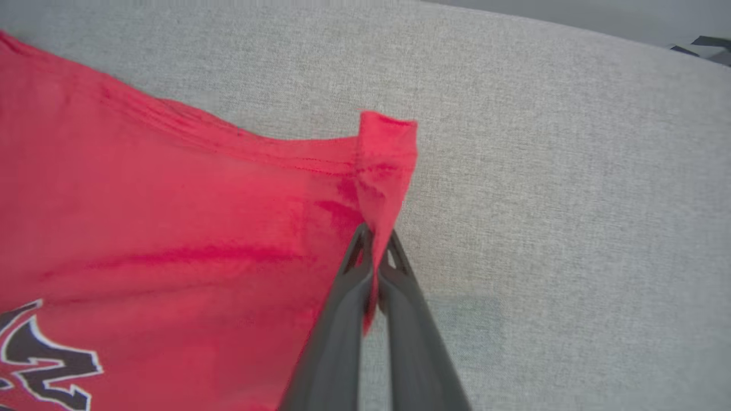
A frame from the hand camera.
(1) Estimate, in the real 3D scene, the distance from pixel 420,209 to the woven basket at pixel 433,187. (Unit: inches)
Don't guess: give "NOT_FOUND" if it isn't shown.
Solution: NOT_FOUND
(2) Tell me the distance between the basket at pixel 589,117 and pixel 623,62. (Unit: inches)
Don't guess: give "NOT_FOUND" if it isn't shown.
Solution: NOT_FOUND
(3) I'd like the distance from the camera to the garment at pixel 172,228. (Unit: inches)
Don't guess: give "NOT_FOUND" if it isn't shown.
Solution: 5.9 inches.
